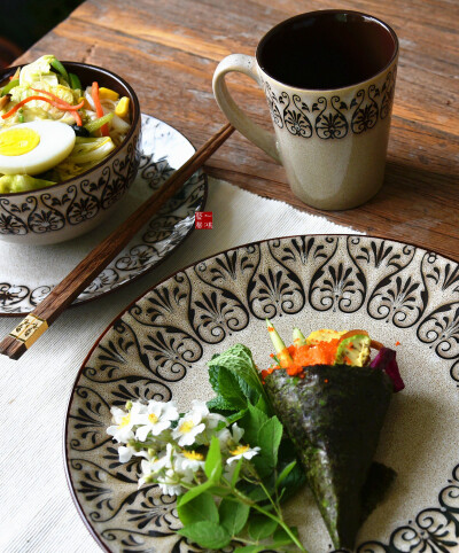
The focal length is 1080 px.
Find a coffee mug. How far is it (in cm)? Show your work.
Pixel: (321, 103)
Endpoints: (308, 14), (337, 209)
Span in the image = √((337 − 308)² + (209 − 14)²) = 197 px
Actual span ≈ 12.7 cm
Distance = focal length × actual span ÷ span in the image = 1080 × 12.7 ÷ 197 = 69.6 cm
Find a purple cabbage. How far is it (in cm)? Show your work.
Pixel: (389, 367)
Endpoints: (380, 350), (402, 389)
Span in the image = √((402 − 380)² + (389 − 350)²) = 45 px
Actual span ≈ 2.4 cm
Distance = focal length × actual span ÷ span in the image = 1080 × 2.4 ÷ 45 = 57.6 cm
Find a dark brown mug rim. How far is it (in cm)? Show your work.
Pixel: (329, 13)
Endpoints: (257, 46), (397, 40)
Span in the image = √((397 − 257)² + (46 − 40)²) = 140 px
Actual span ≈ 8.9 cm
Distance = focal length × actual span ÷ span in the image = 1080 × 8.9 ÷ 140 = 68.7 cm
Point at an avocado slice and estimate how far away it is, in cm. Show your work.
Pixel: (354, 351)
Endpoints: (335, 361), (371, 341)
Span in the image = √((371 − 335)² + (361 − 341)²) = 41 px
Actual span ≈ 2.2 cm
Distance = focal length × actual span ÷ span in the image = 1080 × 2.2 ÷ 41 = 58.0 cm
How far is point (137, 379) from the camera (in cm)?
60.9
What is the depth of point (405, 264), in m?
0.63
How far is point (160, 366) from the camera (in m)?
0.62
